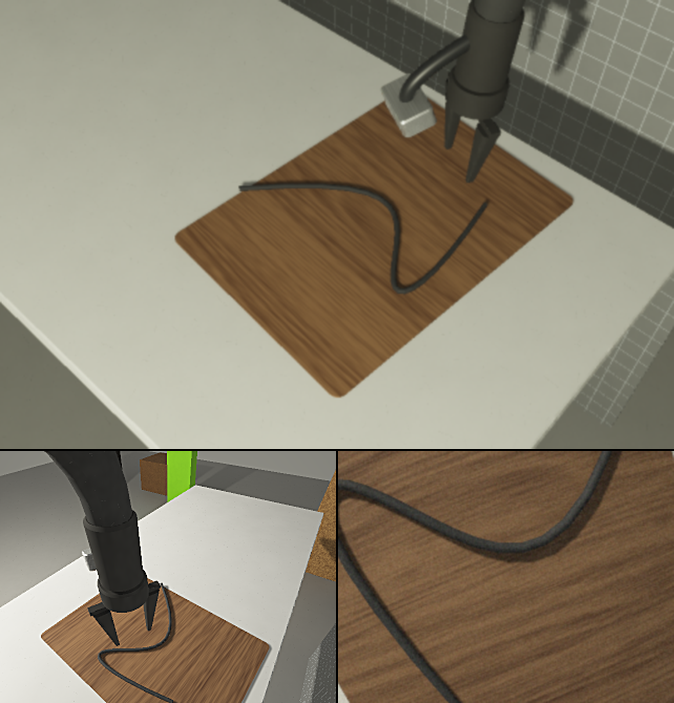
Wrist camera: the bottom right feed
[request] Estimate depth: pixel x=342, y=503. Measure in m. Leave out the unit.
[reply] 0.192
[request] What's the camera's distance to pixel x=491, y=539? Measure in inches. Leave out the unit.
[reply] 8.6
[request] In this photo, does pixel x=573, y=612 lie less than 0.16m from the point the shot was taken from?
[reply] Nope
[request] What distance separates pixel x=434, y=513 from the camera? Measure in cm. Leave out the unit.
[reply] 20.7
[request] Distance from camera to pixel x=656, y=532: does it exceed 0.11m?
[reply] Yep
